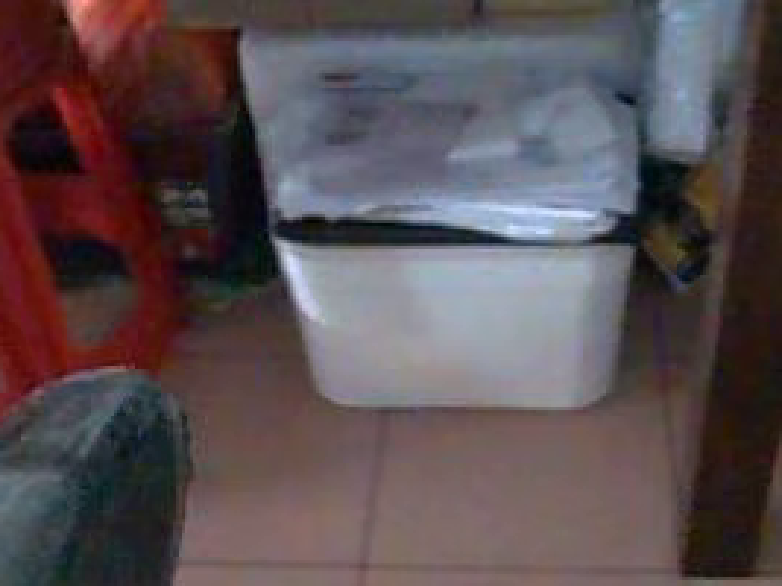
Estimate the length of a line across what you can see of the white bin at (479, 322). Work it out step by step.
True size ≈ 28.6 cm
Opposite edges: (299, 315), (618, 329)
Apparent size = √((618 − 299)² + (329 − 315)²) = 319 px
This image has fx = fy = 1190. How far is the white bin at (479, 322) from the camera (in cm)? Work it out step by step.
Distance from the camera = focal length × true size ÷ apparent size = 1190 × 28.6 ÷ 319 = 106.7 cm
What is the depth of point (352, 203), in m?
0.971
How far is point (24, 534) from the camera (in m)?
0.070
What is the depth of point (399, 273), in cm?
101.1
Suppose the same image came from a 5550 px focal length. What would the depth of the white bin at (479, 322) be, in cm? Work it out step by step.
Distance from the camera = focal length × true size ÷ apparent size = 5550 × 28.6 ÷ 319 = 497.6 cm
